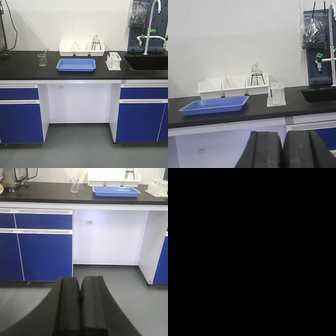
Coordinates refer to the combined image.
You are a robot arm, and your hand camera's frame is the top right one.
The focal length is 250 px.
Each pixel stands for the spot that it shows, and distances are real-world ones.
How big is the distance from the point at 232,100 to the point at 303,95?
0.43m

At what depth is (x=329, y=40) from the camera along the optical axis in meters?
1.79

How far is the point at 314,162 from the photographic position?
9.0cm

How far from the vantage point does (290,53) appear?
1.87 meters

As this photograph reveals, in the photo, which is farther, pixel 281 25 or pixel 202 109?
pixel 281 25

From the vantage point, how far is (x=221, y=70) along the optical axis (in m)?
1.94

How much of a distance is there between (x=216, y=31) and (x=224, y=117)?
2.916 feet

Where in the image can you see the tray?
(214, 105)

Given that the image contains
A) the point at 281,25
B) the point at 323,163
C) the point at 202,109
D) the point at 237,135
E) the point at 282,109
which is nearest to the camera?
the point at 323,163

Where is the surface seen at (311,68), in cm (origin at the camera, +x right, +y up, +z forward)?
(44.0, 11.5, 184.0)

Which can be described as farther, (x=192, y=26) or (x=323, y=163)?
(x=192, y=26)

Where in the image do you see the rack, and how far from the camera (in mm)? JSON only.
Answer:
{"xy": [276, 95], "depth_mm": 1324}

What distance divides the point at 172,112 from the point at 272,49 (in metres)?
0.82

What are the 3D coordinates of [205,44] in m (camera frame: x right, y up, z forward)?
(-0.331, 0.288, 1.924)

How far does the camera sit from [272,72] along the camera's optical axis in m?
1.91

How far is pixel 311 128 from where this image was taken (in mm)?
1198

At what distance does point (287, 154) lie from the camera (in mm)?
95

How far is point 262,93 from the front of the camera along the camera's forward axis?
171.8 cm

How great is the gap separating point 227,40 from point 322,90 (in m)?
0.78
